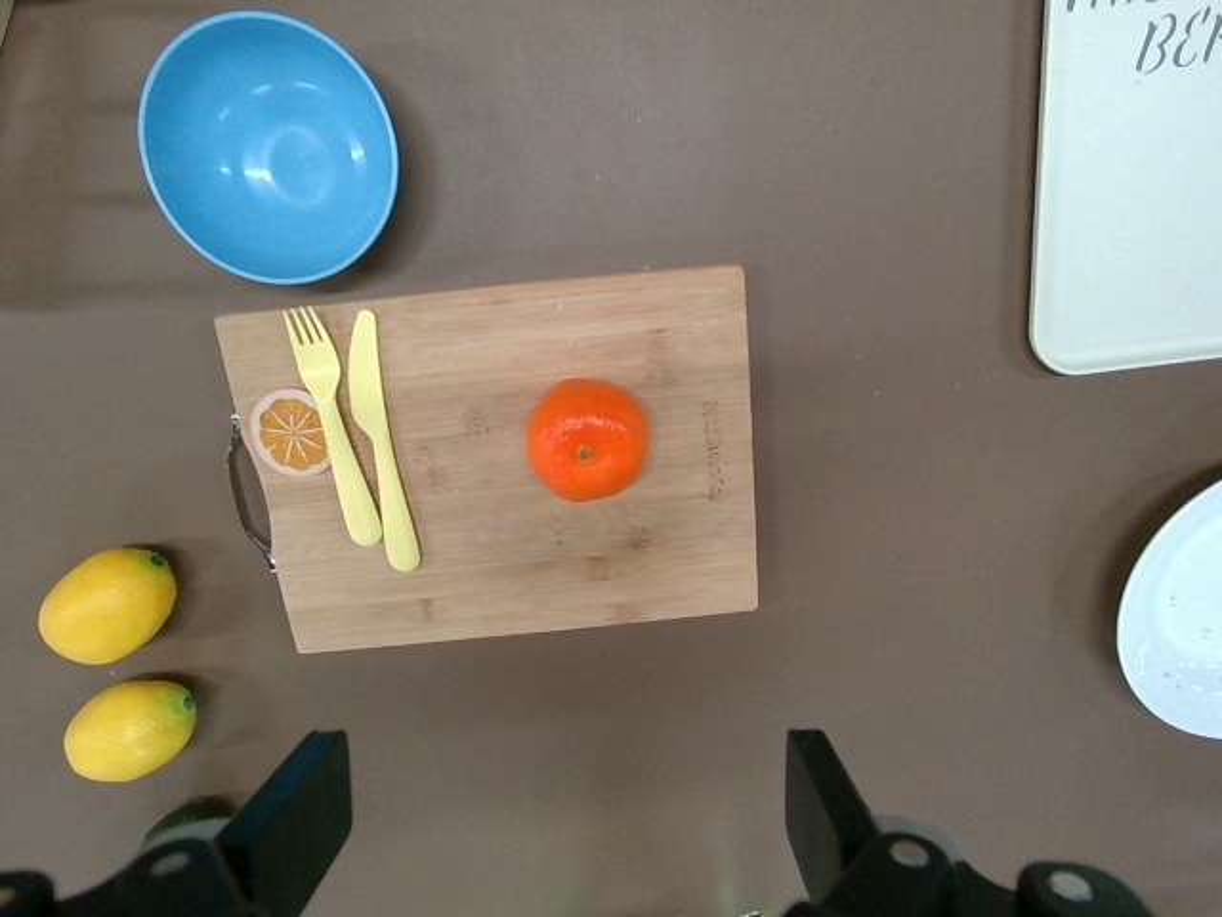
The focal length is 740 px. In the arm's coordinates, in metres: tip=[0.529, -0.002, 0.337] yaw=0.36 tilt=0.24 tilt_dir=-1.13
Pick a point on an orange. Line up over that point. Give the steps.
Orange: at (587, 430)
Spot straight below the gripper: (588, 424)
Offset right in the picture: about -0.001 m
Offset up in the picture: about -0.004 m
Picture right, in the arm's axes = (cos(yaw), sin(yaw)) = (cos(0.36), sin(0.36)) = (0.936, 0.352)
Picture up, in the arm's axes = (-sin(yaw), cos(yaw)) = (-0.352, 0.936)
Move = offset right * picture right + offset up * picture up = -0.001 * (0.936, 0.352) + (-0.004) * (-0.352, 0.936) = (0.000, -0.004) m
New position = tip + move = (0.529, -0.002) + (0.000, -0.004) = (0.529, -0.006) m
Length of the move = sqrt(0.000^2 + (-0.004)^2) = 0.004 m
Lined up before moving (within 0.02 m)? 0.004 < 0.02, so yes
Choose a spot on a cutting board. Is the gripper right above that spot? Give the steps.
Cutting board: at (520, 562)
Spot straight below the gripper: (588, 424)
Offset right in the picture: about -0.051 m
Offset up in the picture: about -0.111 m
Picture right, in the arm's axes = (cos(yaw), sin(yaw)) = (cos(0.36), sin(0.36)) = (0.936, 0.352)
Picture up, in the arm's axes = (-sin(yaw), cos(yaw)) = (-0.352, 0.936)
Move = offset right * picture right + offset up * picture up = -0.051 * (0.936, 0.352) + (-0.111) * (-0.352, 0.936) = (-0.009, -0.122) m
New position = tip + move = (0.529, -0.002) + (-0.009, -0.122) = (0.520, -0.124) m
Length of the move = sqrt((-0.009)^2 + (-0.122)^2) = 0.122 m
Lined up (within 0.02 m)? 0.122 >= 0.02, so no
